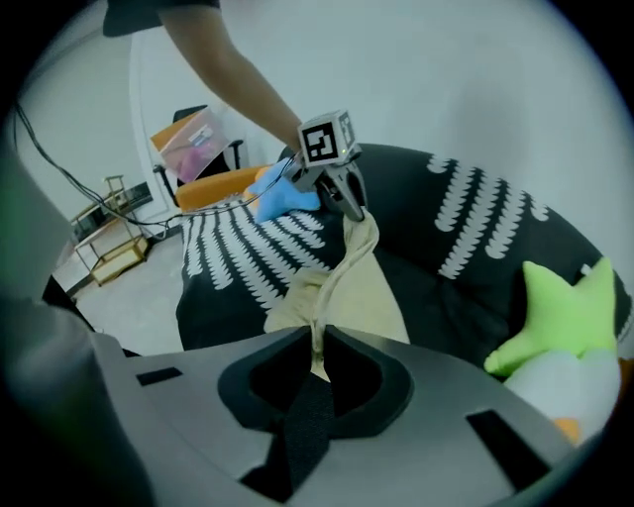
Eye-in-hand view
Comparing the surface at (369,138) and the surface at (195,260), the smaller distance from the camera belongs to the surface at (195,260).
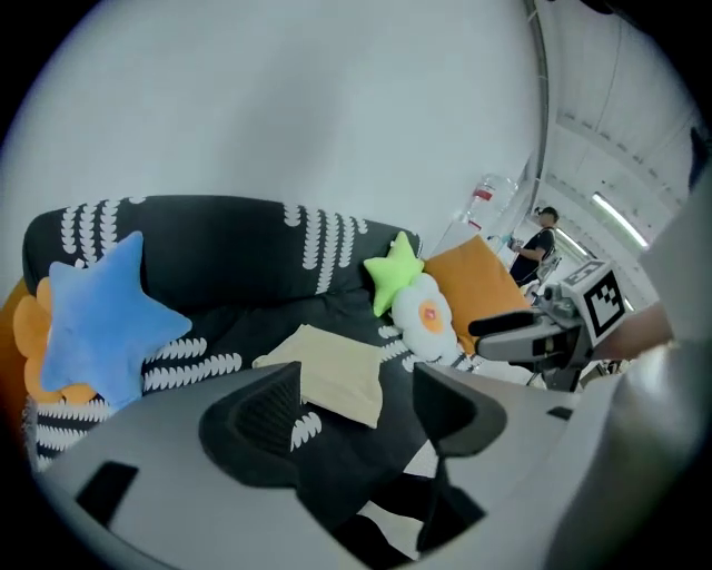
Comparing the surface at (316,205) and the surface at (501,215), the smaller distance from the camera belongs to the surface at (316,205).
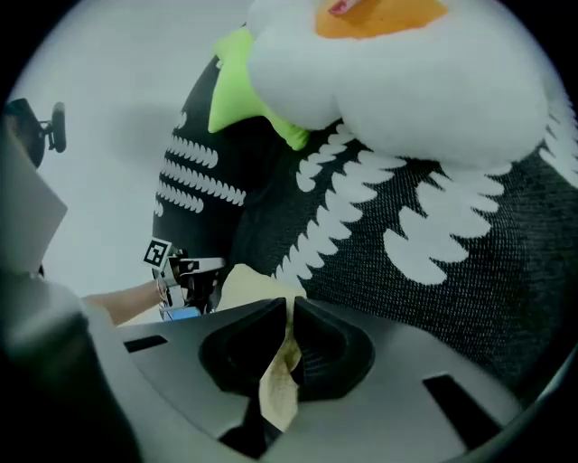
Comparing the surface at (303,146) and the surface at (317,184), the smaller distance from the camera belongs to the surface at (317,184).
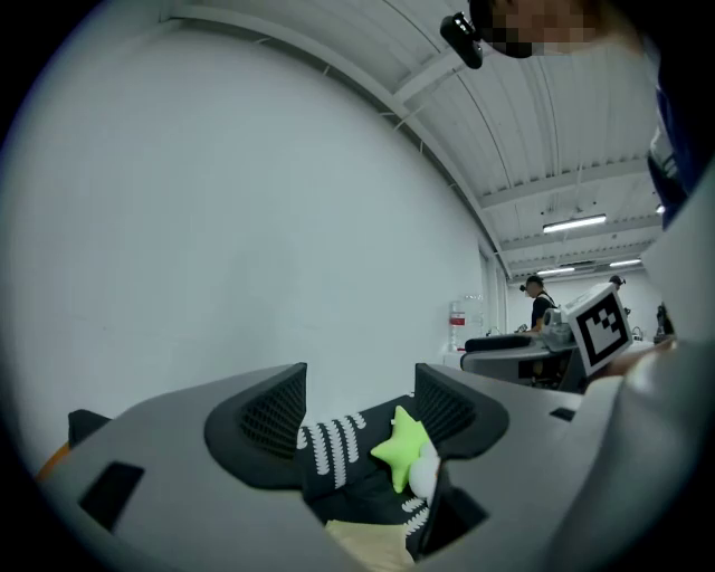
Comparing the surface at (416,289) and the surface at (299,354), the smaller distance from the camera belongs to the surface at (299,354).
